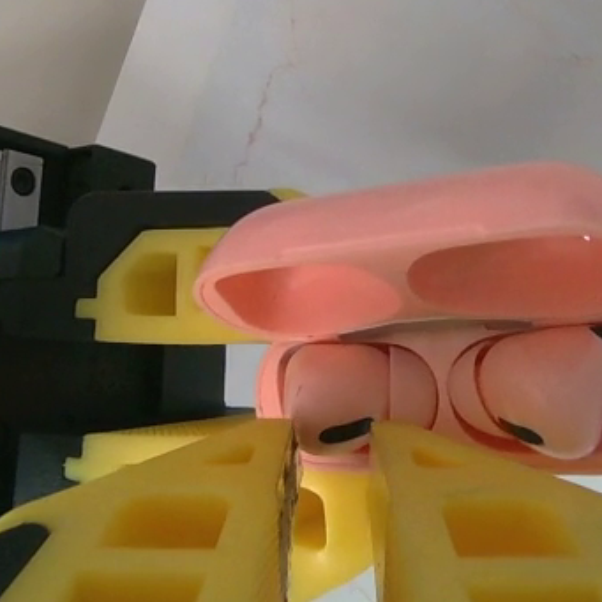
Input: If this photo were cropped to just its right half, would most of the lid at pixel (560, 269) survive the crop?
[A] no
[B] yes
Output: [B] yes
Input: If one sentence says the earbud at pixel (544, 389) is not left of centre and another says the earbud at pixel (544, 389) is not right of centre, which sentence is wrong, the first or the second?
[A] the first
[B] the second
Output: [B] the second
